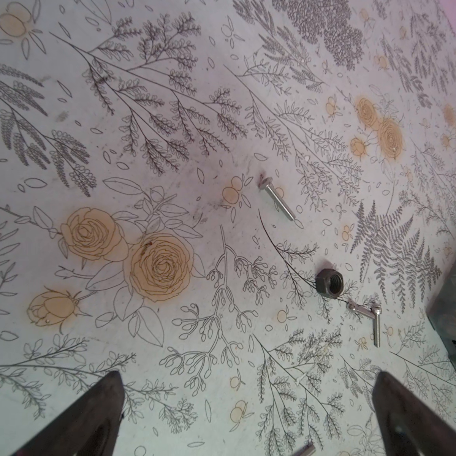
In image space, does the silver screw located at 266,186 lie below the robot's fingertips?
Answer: No.
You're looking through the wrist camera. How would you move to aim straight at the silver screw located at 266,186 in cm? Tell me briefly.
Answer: 1.0 cm to the right and 3.4 cm up, roughly.
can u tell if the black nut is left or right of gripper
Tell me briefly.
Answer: Right, judging by the image.
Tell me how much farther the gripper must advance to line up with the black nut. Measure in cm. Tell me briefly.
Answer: 11.5 cm along the approach axis.
